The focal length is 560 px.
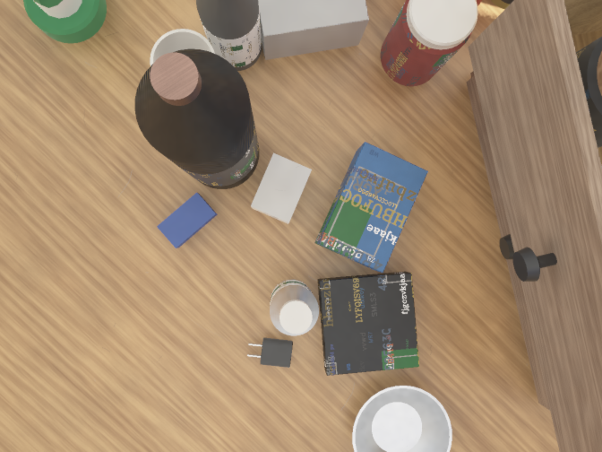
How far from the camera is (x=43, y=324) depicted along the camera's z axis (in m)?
0.651

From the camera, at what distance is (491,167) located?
0.651m

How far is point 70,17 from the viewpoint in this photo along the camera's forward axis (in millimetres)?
626

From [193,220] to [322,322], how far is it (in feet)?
0.616

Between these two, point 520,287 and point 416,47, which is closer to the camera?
point 416,47

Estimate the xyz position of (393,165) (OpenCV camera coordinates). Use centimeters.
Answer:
(10.0, -6.5, 60.4)

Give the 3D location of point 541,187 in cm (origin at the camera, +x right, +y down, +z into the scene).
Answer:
(18.8, -3.0, 43.3)

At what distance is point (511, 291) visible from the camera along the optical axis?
2.217 ft

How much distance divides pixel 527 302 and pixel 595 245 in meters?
0.142

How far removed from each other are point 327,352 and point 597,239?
33.8 centimetres

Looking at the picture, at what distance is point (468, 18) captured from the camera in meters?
0.536

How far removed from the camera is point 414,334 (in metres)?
0.638

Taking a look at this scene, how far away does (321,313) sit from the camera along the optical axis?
0.647 meters

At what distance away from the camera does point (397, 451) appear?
0.661 meters

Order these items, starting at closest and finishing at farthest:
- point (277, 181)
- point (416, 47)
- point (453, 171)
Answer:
point (416, 47)
point (277, 181)
point (453, 171)

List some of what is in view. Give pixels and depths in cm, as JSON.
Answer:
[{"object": "bottle", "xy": [199, 117], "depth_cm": 38.9}, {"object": "block", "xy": [310, 25], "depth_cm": 59.2}]

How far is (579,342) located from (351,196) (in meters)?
0.265

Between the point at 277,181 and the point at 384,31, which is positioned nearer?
the point at 277,181
